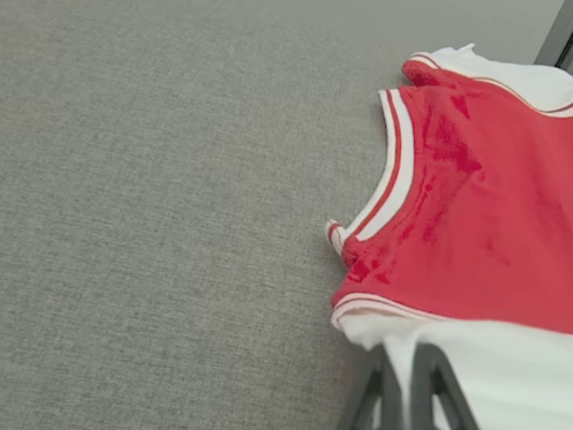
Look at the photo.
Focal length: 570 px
point (498, 368) distance from viewpoint ... 13.5 cm
point (552, 29) depth beyond point (194, 110) ... 41.5 cm
point (181, 429) camera distance ... 20.1 cm
distant one of point (313, 372), point (23, 99) ... Point (23, 99)
viewer distance to point (427, 226) ... 27.8 cm
